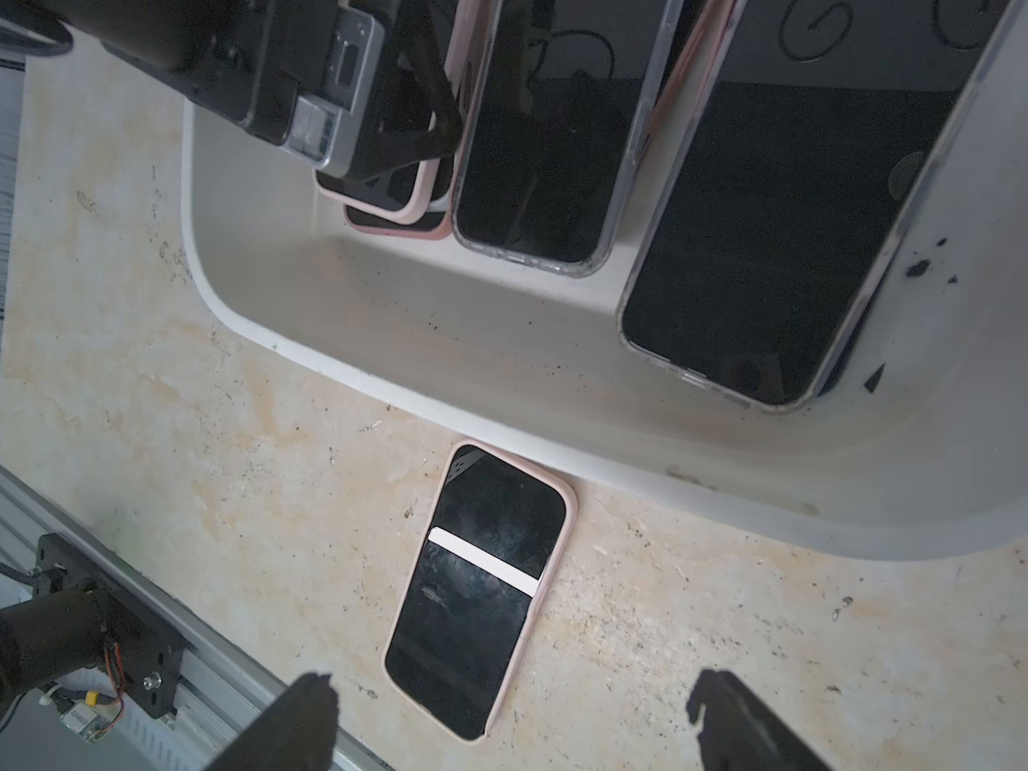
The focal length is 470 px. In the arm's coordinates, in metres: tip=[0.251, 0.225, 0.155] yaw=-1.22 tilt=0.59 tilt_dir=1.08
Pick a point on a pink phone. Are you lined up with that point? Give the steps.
Pink phone: pixel (503, 513)
Spot straight below the gripper: (638, 514)
Gap right in the image ~ -0.068 m
Gap up in the image ~ -0.005 m
Image right, in the arm's axes = (cos(yaw), sin(yaw)) = (cos(-1.22), sin(-1.22)) = (0.344, -0.939)
Image up, in the arm's axes = (-sin(yaw), cos(yaw)) = (0.939, 0.344)
Move = gap right * image right + gap up * image up = -0.068 * (0.344, -0.939) + (-0.005) * (0.939, 0.344) = (-0.028, 0.062) m
New position = tip + move = (0.251, 0.225) + (-0.028, 0.062) = (0.223, 0.287) m
Distance to move = sqrt((-0.028)**2 + 0.062**2) = 0.068 m
Lined up (within 0.02 m)? 0.068 >= 0.02, so no
